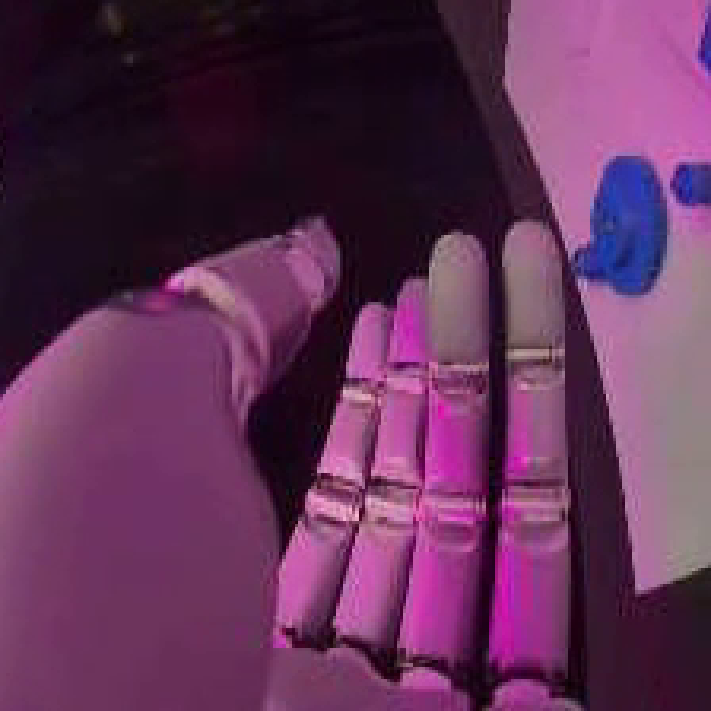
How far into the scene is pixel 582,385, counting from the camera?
32.7 cm
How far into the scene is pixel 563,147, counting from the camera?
30.0 cm
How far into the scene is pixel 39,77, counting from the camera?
114.3 cm
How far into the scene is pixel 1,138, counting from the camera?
127.0 cm
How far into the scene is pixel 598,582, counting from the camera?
29.4 cm
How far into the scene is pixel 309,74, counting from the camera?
107.0 cm
